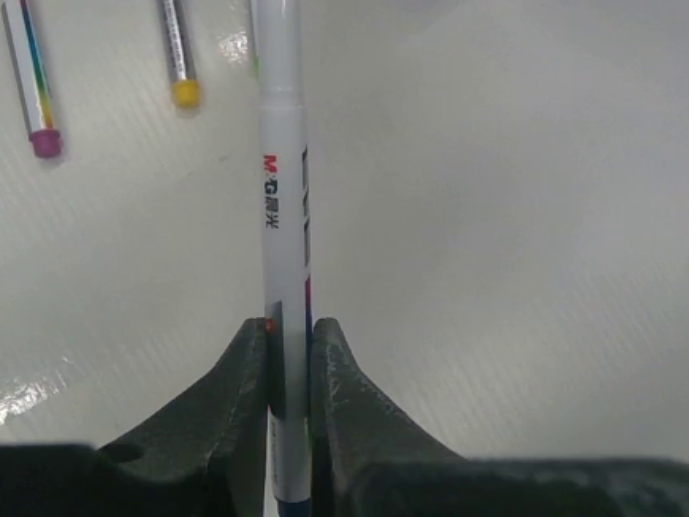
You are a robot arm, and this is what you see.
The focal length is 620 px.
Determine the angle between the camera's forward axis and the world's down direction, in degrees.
About 18°
